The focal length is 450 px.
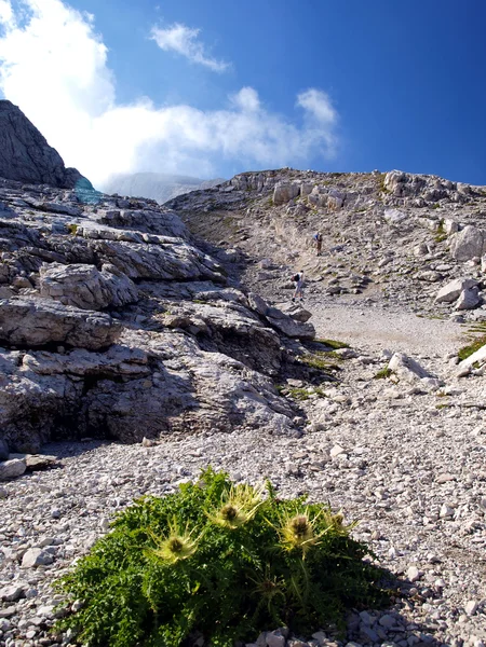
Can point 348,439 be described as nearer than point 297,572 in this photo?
No

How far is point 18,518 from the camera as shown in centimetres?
751

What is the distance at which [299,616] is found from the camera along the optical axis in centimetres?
476

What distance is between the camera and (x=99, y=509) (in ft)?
26.2

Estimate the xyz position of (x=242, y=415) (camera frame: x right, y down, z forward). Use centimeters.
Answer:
(-2, 272, 1331)

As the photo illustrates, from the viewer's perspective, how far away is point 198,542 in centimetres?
444

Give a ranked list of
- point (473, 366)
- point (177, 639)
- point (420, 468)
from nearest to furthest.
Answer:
point (177, 639)
point (420, 468)
point (473, 366)

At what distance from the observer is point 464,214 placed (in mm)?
53875

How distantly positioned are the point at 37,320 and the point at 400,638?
12707 mm

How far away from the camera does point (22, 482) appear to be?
9000mm

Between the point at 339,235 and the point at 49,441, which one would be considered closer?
the point at 49,441

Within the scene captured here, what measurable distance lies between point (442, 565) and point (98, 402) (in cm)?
979

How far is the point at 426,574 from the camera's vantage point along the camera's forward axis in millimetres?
5934

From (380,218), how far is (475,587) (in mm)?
56580

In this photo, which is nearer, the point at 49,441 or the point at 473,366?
the point at 49,441

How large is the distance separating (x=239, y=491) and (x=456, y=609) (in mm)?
2903

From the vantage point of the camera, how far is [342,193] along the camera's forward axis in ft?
223

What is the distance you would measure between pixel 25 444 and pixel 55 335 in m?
4.04

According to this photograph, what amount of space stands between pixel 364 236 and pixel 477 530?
50.7 meters

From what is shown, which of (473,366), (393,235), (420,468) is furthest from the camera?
(393,235)

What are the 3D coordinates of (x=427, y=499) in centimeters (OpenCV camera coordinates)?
(337, 323, 825)

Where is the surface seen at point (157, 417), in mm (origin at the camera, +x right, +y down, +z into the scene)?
(-2474, 2723, 13008)

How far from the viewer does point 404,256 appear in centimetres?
4719
